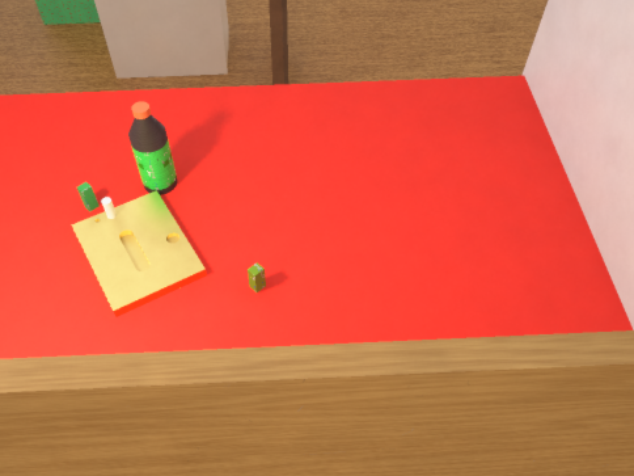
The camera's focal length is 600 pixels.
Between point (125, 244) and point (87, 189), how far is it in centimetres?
approx. 12.5 centimetres
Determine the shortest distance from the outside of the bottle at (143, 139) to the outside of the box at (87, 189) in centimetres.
approx. 9.1 centimetres
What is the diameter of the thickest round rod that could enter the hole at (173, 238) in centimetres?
approx. 2.4 centimetres
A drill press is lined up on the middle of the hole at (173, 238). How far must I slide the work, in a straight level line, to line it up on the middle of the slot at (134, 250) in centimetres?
approx. 7.0 centimetres
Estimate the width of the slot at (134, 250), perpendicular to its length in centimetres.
approx. 2.5 centimetres
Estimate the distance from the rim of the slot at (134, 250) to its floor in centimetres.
approx. 1.3 centimetres
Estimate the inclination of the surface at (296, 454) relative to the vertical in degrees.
approx. 0°
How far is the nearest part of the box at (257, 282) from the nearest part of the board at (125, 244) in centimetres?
approx. 7.8 centimetres
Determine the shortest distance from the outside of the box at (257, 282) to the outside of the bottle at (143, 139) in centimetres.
approx. 27.2 centimetres
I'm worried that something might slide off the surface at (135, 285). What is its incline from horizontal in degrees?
approx. 0°
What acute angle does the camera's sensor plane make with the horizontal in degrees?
approx. 39°
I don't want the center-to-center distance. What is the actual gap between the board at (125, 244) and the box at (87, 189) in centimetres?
approx. 3.1 centimetres
